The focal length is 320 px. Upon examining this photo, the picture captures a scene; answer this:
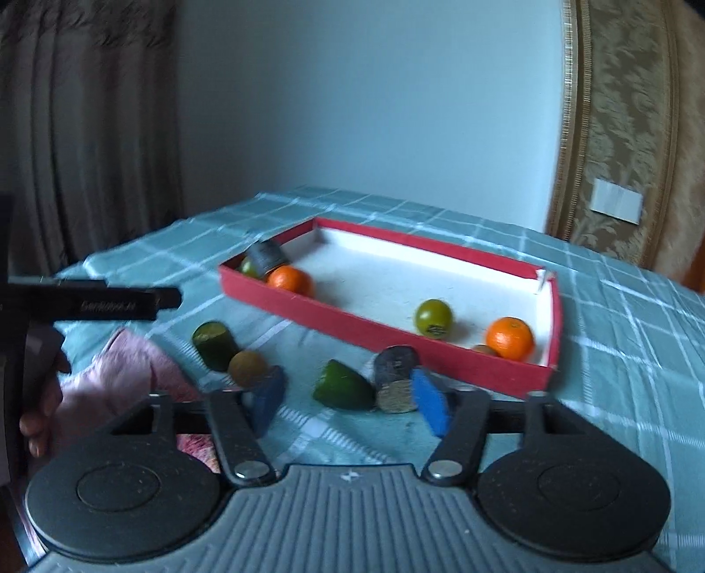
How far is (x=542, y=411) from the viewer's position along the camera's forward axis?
7.4 cm

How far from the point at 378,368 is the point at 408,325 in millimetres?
95

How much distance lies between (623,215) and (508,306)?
72.0cm

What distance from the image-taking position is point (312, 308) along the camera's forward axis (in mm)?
269

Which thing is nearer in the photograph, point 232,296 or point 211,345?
point 211,345

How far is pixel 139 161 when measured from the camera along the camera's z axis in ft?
2.869

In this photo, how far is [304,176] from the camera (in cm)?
96.1

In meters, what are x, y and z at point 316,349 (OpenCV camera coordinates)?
(-0.026, 0.045, 0.266)

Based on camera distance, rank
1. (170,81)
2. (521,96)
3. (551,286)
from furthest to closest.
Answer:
1. (170,81)
2. (521,96)
3. (551,286)

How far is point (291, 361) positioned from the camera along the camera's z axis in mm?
252

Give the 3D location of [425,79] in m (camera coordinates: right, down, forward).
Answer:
(0.209, -0.580, 0.740)

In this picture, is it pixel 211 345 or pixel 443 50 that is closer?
pixel 211 345

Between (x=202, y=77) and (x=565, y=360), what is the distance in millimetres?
1222

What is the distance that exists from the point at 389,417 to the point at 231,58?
1125 mm

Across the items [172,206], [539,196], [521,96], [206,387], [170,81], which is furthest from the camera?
[172,206]

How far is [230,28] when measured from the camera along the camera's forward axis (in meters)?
0.772

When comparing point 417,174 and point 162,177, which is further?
point 162,177

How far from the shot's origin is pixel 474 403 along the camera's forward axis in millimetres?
84

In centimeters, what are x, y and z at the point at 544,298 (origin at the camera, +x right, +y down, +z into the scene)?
(21.9, 0.5, 32.2)

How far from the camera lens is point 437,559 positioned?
3.5cm

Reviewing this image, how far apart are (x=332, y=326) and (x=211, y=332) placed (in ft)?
0.317

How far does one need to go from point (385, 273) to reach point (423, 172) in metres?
0.600

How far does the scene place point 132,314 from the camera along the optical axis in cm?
16.5
